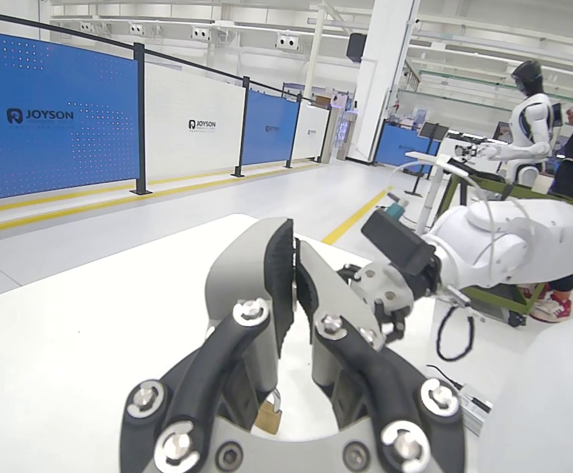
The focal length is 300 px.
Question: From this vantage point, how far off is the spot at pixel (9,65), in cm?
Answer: 161.0 cm

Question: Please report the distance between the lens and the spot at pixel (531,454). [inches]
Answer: 8.0 in

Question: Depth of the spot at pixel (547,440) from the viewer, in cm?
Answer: 19.3 cm

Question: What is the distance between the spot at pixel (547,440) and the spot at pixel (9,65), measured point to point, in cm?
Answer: 248.2 cm

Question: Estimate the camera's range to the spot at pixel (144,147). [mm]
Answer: 2559 mm

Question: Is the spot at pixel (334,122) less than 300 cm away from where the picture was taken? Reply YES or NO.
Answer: NO

